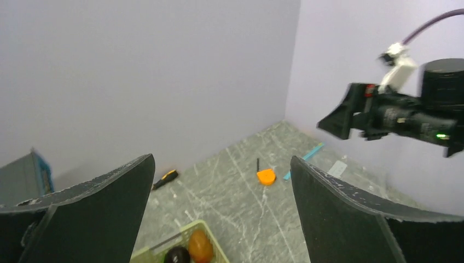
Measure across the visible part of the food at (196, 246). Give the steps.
True size ~ 5.8 cm
Endpoints: (188, 246), (212, 246)
Size in the image = 212 - 188 = 24 px
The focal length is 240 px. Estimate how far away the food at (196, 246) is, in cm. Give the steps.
Distance from the camera = focal length * true size / size in the image = 240 * 5.8 / 24 = 58.0 cm
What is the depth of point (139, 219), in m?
0.128
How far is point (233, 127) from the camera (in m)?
0.933
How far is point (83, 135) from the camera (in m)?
0.593
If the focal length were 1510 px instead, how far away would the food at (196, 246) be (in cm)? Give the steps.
Distance from the camera = focal length * true size / size in the image = 1510 * 5.8 / 24 = 364.9 cm
